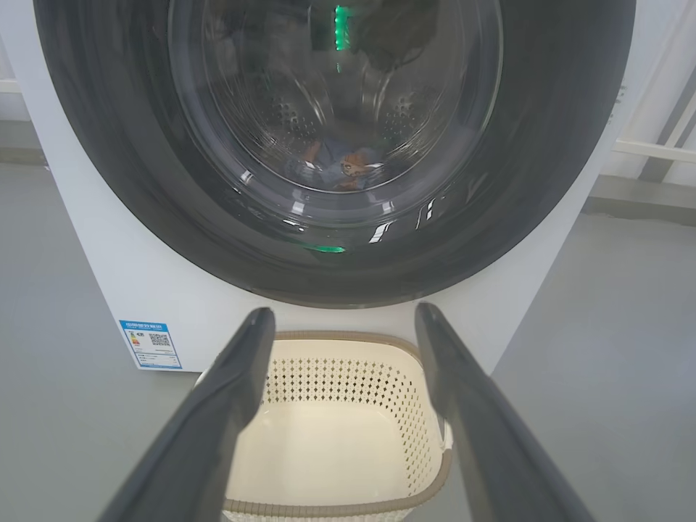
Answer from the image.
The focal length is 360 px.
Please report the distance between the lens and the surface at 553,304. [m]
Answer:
0.82 m
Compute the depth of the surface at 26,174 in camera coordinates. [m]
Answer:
1.10 m
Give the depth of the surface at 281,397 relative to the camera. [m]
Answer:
0.55 m
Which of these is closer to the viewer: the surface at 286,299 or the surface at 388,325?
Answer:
The surface at 286,299
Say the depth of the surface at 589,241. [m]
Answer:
1.08 m
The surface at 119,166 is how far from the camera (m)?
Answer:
0.33 m
